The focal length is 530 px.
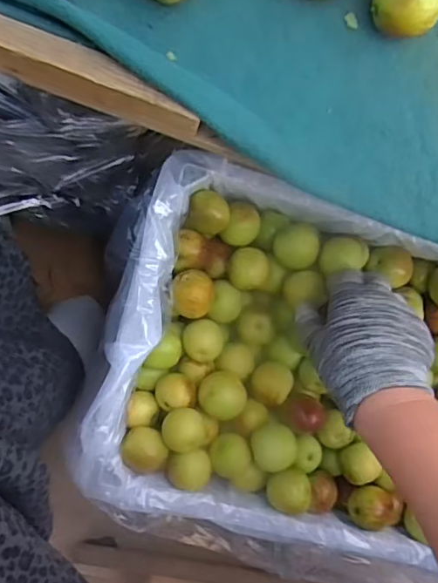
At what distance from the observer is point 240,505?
0.442 metres

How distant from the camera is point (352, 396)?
356 mm

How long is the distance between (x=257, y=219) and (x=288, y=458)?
207mm

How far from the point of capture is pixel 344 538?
0.447 m

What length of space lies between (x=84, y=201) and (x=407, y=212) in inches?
10.96

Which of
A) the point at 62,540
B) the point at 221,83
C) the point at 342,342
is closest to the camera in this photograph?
the point at 221,83

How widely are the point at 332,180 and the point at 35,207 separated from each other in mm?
277

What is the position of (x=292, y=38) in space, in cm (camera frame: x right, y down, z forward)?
(4.2, -14.4, 31.1)

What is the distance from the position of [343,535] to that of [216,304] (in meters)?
0.223

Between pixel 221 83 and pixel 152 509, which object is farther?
pixel 152 509

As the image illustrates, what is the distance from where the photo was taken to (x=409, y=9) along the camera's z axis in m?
0.291

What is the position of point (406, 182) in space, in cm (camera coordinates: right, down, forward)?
(11.0, -6.4, 32.0)

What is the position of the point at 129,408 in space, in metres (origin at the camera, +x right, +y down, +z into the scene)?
(-0.075, 0.098, 0.441)

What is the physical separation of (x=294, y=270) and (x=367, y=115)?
0.562ft

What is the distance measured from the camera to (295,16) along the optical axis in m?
0.310

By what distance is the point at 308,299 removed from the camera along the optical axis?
46.4 centimetres

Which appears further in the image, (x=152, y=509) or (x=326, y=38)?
(x=152, y=509)

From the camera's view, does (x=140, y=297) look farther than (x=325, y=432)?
No

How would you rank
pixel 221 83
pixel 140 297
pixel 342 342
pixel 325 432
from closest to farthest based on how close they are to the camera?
pixel 221 83, pixel 342 342, pixel 140 297, pixel 325 432

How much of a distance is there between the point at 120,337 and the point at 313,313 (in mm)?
166

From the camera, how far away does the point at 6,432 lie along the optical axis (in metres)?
0.302

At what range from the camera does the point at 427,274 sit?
49.8 centimetres

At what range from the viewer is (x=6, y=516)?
0.871 ft
